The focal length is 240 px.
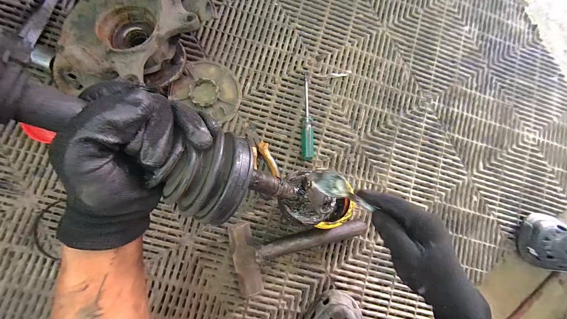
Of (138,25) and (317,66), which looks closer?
(138,25)

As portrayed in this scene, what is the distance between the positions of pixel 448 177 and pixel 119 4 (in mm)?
713

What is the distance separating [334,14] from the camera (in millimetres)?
539

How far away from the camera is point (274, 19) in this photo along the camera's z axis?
1.718 feet

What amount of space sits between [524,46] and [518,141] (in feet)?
0.806

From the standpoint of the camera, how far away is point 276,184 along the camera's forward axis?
0.299 metres

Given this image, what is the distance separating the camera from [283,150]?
502 mm

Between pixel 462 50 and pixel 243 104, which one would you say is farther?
pixel 462 50

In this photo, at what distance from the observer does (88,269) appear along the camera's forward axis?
188 mm

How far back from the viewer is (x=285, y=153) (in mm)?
502

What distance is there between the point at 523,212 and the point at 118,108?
0.784 metres

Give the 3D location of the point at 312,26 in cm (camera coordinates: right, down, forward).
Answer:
(6.4, -29.4, 53.2)

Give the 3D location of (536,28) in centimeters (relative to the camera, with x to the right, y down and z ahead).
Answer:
(63.9, -32.9, 60.4)

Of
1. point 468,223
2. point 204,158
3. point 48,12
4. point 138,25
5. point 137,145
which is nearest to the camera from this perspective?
point 137,145

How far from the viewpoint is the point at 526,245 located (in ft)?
1.720

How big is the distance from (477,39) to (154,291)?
0.893m

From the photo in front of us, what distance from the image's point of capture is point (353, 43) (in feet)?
1.770

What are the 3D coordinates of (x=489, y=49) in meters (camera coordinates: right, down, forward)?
(0.502, -0.269, 0.584)

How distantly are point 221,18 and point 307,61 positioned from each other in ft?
0.663

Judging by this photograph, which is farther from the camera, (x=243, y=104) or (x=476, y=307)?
(x=243, y=104)

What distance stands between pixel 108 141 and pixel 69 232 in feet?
0.294

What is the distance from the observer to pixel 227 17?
514mm

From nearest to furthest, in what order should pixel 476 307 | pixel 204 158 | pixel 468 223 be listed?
pixel 204 158
pixel 476 307
pixel 468 223
